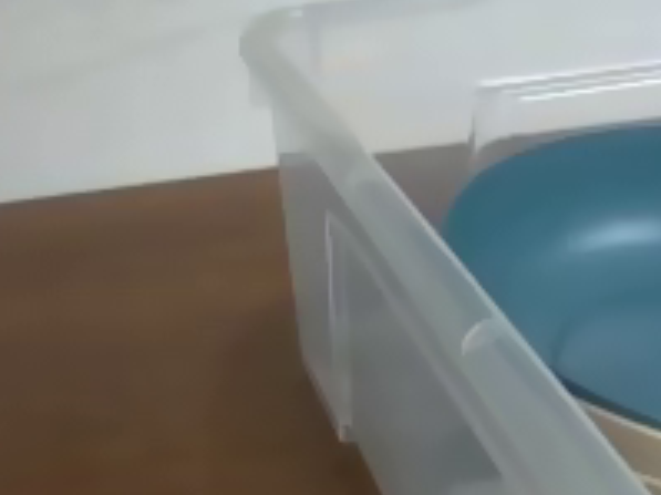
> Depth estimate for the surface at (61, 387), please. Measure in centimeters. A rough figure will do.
Maybe 44 centimeters.
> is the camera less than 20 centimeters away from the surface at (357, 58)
Nope
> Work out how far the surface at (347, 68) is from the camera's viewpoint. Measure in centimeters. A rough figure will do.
44 centimeters, roughly.
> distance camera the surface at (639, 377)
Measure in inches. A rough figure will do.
Looks like 16 inches.
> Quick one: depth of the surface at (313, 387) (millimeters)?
437 millimeters from the camera.
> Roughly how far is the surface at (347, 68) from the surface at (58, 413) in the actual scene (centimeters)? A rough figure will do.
Roughly 18 centimeters.
